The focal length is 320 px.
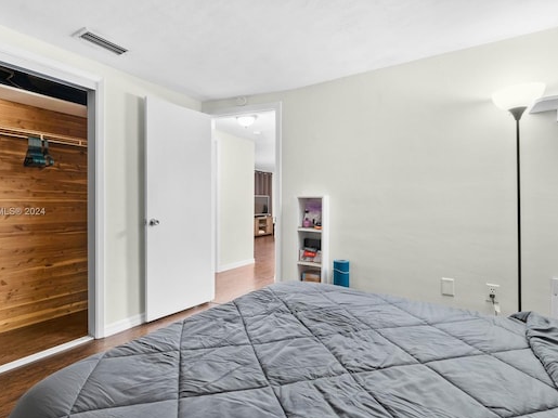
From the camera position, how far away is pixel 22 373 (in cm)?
208

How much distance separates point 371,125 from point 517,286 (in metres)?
1.73

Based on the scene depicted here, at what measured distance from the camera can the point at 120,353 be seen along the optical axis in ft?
3.57

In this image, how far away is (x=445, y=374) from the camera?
1.02 metres

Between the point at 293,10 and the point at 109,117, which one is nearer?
the point at 293,10

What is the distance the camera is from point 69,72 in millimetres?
2416

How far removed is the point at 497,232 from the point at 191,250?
9.14 ft

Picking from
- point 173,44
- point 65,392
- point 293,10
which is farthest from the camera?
point 173,44

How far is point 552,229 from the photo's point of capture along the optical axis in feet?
7.93

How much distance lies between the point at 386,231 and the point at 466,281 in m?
0.72

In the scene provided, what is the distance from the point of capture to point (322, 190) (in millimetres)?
3300

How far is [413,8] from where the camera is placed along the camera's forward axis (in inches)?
81.9

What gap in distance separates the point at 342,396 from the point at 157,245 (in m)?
2.57

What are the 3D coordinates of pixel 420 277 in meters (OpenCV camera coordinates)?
(1.21, 0.60, 2.85)

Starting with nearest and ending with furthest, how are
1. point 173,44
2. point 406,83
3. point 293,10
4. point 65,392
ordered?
1. point 65,392
2. point 293,10
3. point 173,44
4. point 406,83

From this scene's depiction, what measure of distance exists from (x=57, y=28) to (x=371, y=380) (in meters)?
2.79

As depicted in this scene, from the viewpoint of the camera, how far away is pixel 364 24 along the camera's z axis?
2235mm

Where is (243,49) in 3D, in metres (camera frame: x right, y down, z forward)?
(-0.29, -1.27, 2.52)

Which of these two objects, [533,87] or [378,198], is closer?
[533,87]

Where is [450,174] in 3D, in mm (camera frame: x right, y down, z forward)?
(1392, -279, 2740)

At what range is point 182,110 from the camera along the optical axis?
3.31 meters

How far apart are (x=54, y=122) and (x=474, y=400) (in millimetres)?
3862

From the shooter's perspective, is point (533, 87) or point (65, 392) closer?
point (65, 392)
